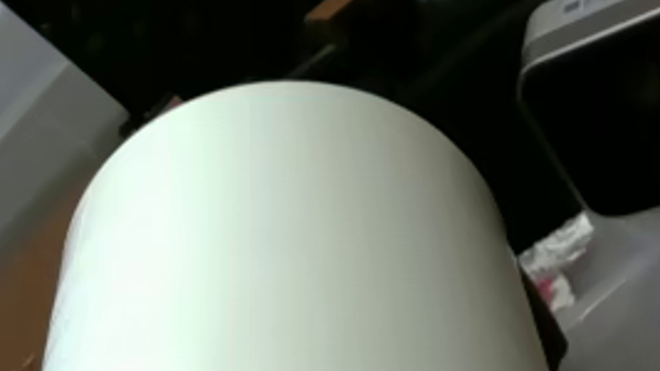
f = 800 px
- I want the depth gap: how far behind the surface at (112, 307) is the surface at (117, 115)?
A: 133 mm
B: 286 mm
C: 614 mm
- A
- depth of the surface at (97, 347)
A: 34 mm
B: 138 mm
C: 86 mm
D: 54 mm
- C
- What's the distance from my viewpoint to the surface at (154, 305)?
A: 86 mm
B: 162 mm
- A
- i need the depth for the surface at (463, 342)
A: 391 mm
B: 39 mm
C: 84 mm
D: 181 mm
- C
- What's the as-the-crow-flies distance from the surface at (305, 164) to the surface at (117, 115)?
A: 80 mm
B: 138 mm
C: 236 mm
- B
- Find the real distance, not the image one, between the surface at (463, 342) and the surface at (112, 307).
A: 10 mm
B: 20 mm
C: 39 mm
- C
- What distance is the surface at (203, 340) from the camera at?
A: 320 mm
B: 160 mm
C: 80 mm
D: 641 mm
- C
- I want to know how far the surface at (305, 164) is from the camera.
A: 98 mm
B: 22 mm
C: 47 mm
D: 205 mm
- A
